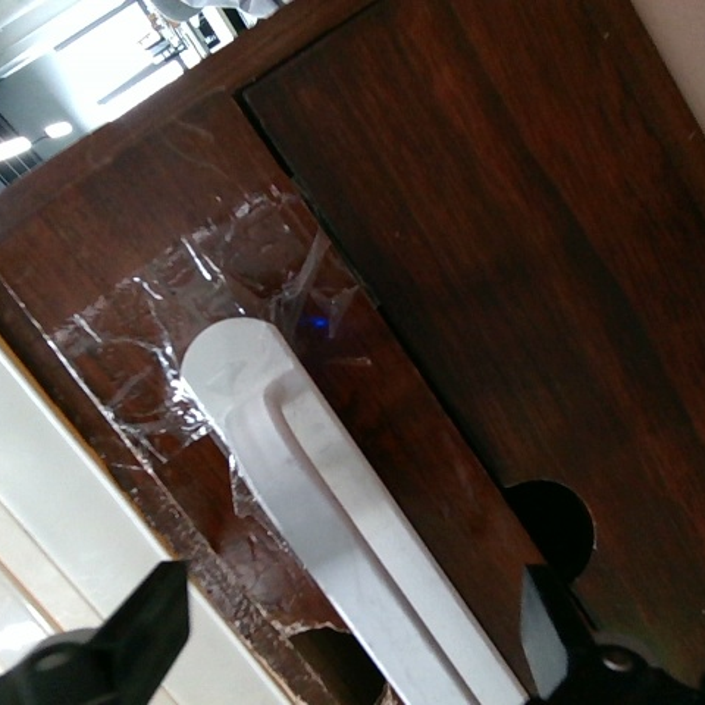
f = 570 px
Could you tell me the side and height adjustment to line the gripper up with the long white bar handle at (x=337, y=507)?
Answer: Left 0.3 centimeters / up 1.5 centimeters.
